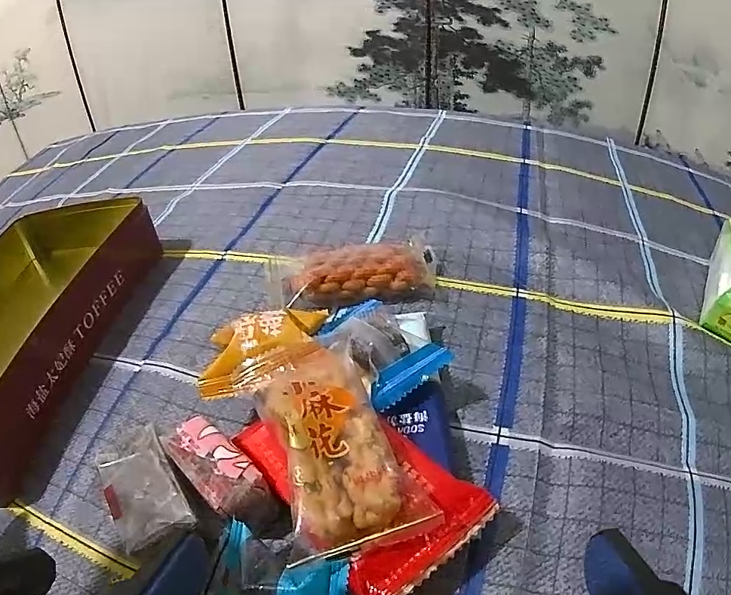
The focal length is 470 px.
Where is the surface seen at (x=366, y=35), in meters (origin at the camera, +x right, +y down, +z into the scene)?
(-0.007, -0.587, 0.911)

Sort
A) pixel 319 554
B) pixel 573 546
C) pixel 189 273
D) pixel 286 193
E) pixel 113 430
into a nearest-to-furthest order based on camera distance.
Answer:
pixel 319 554 → pixel 573 546 → pixel 113 430 → pixel 189 273 → pixel 286 193

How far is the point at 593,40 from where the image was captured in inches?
31.24

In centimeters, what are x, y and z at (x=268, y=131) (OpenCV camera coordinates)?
(-11.8, -20.6, 53.7)

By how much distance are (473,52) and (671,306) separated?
0.806m

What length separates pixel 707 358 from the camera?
0.727 ft

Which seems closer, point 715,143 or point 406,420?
point 406,420

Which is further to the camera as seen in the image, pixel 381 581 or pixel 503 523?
pixel 503 523

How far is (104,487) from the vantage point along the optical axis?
6.67 inches

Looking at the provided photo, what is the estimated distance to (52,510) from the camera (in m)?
0.184

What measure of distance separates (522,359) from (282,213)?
226 mm

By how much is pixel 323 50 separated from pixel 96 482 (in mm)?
1022

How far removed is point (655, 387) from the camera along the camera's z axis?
217 mm

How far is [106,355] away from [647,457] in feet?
1.048

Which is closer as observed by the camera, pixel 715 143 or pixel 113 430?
pixel 113 430

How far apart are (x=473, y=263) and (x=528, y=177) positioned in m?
0.156

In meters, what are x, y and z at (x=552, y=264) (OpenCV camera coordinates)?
(0.126, -0.026, 0.299)

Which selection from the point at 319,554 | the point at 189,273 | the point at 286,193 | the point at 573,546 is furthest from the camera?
the point at 286,193

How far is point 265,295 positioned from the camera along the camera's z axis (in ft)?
0.959

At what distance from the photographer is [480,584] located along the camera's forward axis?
0.495 feet

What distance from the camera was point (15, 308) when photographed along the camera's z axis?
32.7 cm

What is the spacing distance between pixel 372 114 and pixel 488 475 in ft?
1.576

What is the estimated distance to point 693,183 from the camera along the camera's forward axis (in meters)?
0.425
